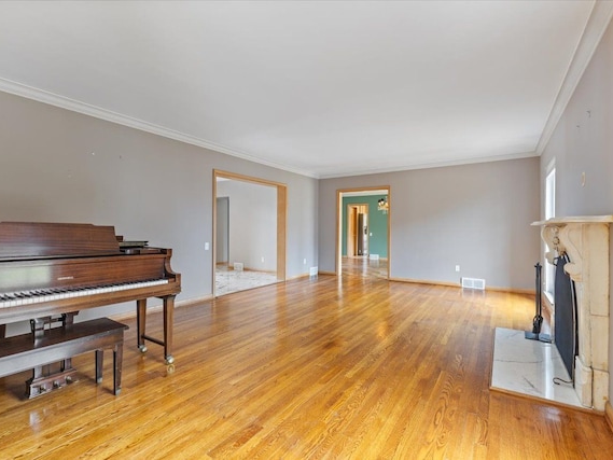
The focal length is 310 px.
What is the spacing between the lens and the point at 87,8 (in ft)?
6.65

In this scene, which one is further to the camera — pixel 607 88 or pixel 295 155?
pixel 295 155

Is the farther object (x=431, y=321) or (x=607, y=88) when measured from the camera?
(x=431, y=321)

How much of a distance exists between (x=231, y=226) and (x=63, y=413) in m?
7.09

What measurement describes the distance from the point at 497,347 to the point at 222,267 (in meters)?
7.58

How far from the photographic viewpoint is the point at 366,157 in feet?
19.5

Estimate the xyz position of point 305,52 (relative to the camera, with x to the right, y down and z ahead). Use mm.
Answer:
(-5, -1410, 2422)

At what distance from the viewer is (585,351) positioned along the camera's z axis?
1984 millimetres

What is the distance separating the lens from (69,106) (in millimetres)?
3536

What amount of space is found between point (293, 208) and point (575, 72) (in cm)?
545

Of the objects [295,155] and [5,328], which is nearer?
[5,328]

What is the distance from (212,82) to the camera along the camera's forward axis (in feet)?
9.74

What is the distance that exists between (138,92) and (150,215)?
1.71 metres

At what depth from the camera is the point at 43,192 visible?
3.39 metres

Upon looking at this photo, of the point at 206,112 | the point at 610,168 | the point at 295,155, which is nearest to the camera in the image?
the point at 610,168

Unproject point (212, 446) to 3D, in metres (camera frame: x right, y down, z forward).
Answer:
(-0.51, 1.19, 1.70)

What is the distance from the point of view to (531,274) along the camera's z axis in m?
5.37

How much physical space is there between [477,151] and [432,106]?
257cm

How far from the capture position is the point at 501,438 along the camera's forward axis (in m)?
1.72

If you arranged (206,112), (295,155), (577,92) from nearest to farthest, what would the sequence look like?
(577,92), (206,112), (295,155)

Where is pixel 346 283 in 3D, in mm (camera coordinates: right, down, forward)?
(883, 1179, 6663)

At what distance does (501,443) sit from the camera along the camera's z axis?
5.53 feet

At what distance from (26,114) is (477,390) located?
493cm
